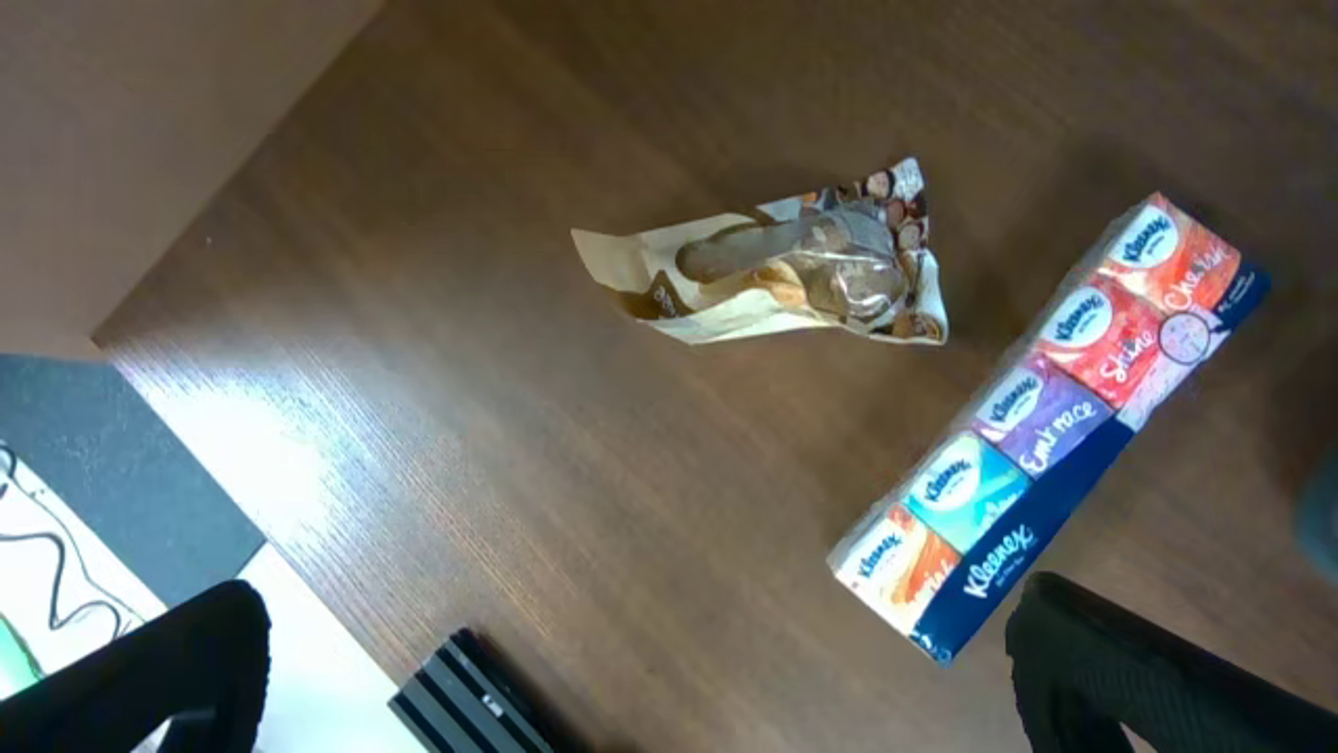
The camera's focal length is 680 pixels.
If a tool sweeps the long tissue pack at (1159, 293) leftward in the camera image, does the long tissue pack get closer to the beige snack packet at (816, 262)?
a: yes
b: no
Answer:
a
Which direction should the long tissue pack be nudged, right or left, to bring it sideways toward the beige snack packet at (816, 262) in the picture?
a: right
b: left
Answer:
b
